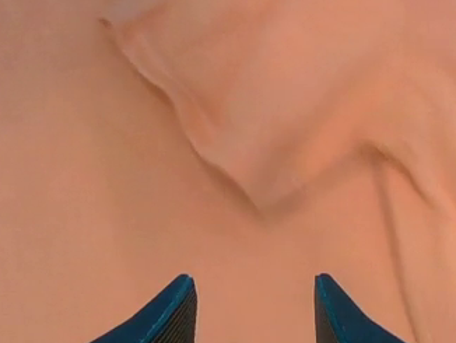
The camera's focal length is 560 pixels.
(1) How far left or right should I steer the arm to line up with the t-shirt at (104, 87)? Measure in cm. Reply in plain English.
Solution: Measured left/right from the fingertips, the t-shirt at (104, 87) sits 8.2cm to the left.
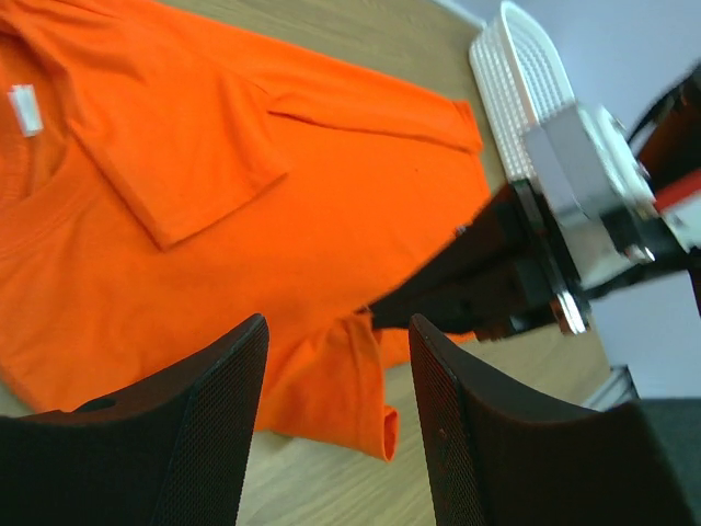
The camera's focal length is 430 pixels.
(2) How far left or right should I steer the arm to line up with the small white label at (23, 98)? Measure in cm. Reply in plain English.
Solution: Measured left/right from the fingertips, the small white label at (23, 98) sits 18.4cm to the left.
